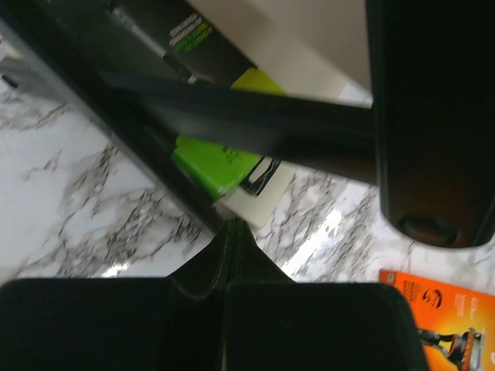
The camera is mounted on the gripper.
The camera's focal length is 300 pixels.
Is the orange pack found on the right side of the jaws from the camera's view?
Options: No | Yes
Yes
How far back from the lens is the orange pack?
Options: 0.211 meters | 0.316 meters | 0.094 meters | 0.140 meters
0.316 meters
